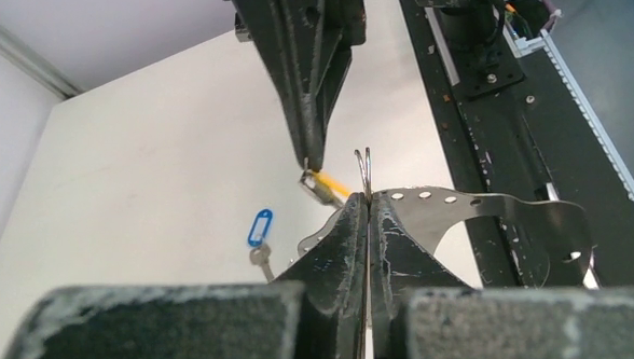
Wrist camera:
(1) Pixel <561, 189> vs pixel <159, 38>: is the first one farther from the camera? True or false?
Solution: false
(2) Range to pixel <403, 52>, in cm? Round it.
Solution: 62cm
(3) From this vantage point, how far off is pixel <384, 90>, in cm? Round it.
Solution: 60cm
